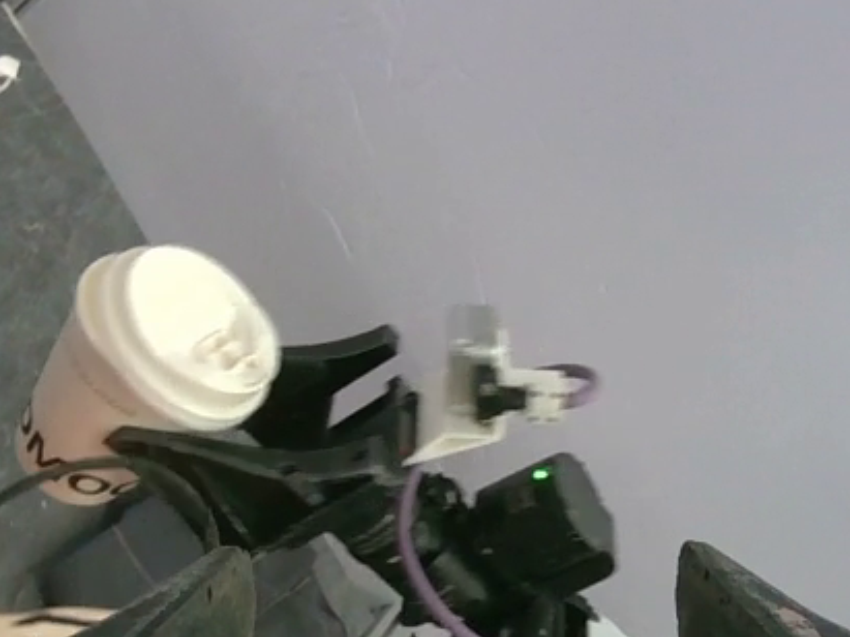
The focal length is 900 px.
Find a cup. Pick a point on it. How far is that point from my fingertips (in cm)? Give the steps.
Where the fingertips would meet: pixel (460, 553), depth ≈ 14.9 cm
Cup: pixel (162, 365), depth ≈ 36.9 cm
Forward = object depth − fingertip depth = 36.9 − 14.9 = 22.0 cm
Right of the fingertips ≈ -12.6 cm
Down from the fingertips ≈ -5.0 cm
Straight-line distance = √(forward² + right² + down²) = √(22.0² + (-12.6)² + (-5.0)²) = 25.8 cm
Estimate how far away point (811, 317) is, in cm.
76.4
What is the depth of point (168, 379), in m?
0.373
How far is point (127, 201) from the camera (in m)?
0.909
